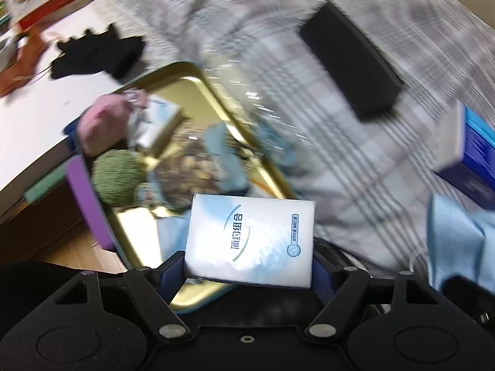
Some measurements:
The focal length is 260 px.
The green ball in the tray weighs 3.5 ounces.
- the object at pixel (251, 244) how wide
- 1.8 inches
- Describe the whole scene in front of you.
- Your two black gripper fingers hold a small white box with Chinese characters on it. Beyond it is a gold-coloured tray of assorted items, including a green ball and something pink, resting near a grey and white plaid cloth. A black block-shaped object lies on the cloth, a blue box is at the right, and a black glove-like item is on a white surface at the upper left.
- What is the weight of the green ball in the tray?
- The green ball weighs 3.5 ounces.
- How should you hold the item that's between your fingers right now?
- Gently by its sides, without crushing it.
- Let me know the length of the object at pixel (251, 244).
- 2.7 inches
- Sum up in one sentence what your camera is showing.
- A gripper holds a small white box with Chinese characters above a cluttered gold-coloured tray on a plaid cloth.
